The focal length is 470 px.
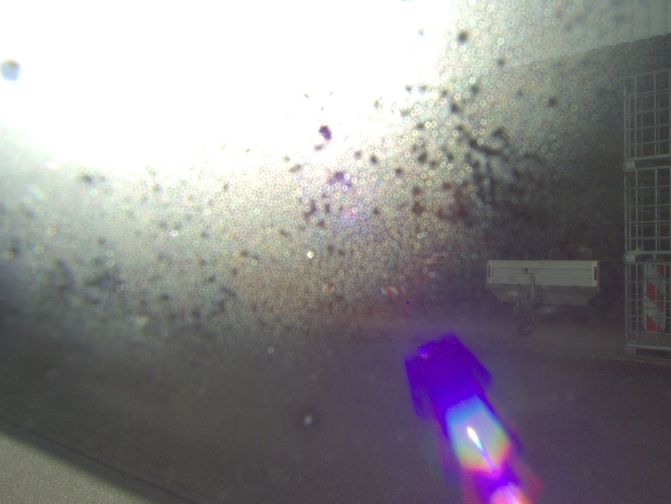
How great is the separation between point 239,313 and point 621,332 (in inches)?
283

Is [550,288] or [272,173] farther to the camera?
[272,173]

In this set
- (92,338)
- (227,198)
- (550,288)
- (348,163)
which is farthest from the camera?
(227,198)

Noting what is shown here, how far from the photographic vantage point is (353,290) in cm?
885

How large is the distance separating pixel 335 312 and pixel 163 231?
47.5 feet

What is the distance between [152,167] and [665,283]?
20.8 metres

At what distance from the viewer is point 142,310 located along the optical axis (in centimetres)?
1176

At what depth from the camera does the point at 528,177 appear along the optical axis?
63.0ft

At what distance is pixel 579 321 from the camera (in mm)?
8697

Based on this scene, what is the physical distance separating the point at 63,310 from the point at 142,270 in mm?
3311

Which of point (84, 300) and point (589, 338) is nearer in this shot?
point (589, 338)

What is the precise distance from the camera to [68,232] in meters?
19.3

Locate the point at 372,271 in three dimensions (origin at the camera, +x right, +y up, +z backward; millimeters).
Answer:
(806, -384, -10015)

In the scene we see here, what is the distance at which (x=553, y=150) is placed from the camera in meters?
15.5

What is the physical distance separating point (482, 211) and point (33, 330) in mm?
17583

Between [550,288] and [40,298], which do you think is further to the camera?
[40,298]

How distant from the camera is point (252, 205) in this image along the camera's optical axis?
25.4 meters

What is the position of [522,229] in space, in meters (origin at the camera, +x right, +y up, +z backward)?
(7.85, 0.91, -19.25)

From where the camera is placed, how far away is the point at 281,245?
11.6 m

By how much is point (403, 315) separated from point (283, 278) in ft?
10.9

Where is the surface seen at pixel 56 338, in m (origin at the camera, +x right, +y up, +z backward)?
(-4.67, -1.39, -8.47)

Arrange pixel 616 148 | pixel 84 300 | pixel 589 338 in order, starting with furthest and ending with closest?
pixel 616 148
pixel 84 300
pixel 589 338

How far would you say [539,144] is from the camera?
1495cm
